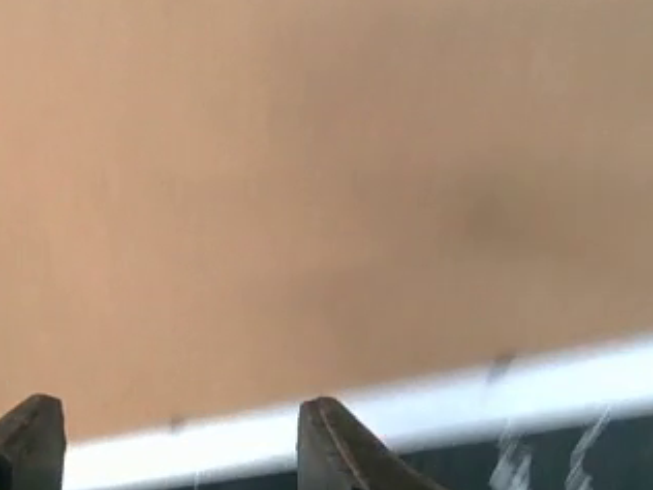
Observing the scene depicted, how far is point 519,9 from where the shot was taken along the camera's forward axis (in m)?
0.202

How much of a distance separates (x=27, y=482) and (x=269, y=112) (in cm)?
12.9

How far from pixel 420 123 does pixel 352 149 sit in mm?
18

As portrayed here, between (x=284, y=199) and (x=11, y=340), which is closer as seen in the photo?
(x=284, y=199)

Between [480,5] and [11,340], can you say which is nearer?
[480,5]

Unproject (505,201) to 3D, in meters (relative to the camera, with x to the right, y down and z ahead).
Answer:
(0.041, -0.010, 0.215)

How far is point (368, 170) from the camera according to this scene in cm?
22.3

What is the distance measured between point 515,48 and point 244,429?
0.127m

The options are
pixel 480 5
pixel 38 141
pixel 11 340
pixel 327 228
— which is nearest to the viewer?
pixel 480 5

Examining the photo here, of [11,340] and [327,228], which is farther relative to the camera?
[11,340]

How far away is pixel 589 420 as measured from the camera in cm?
23.5

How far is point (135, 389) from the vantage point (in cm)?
26.6

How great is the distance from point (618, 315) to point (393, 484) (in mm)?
127

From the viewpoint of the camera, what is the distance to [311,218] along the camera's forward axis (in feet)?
0.761

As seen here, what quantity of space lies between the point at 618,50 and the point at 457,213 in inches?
1.94

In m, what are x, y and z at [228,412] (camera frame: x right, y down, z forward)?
(-0.029, 0.049, 0.257)

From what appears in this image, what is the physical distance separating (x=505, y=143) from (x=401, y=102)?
1.01 inches

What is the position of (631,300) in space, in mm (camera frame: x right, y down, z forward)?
(68, 13, 212)

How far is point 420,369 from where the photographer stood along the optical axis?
23.4cm

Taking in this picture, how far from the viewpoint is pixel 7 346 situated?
279 millimetres

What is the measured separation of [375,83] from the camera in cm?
21.7

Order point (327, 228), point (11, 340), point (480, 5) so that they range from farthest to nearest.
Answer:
point (11, 340) → point (327, 228) → point (480, 5)

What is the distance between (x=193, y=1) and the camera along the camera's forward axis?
0.225 metres
